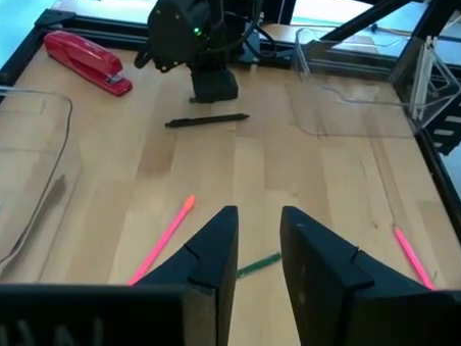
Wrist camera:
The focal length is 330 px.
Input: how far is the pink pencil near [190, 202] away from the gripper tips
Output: 13.9in
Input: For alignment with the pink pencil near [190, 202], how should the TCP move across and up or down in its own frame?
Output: left: 2.6in / down: 5.8in
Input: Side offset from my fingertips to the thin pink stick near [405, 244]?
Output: right: 9.1in
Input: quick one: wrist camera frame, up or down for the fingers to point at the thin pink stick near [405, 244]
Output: down
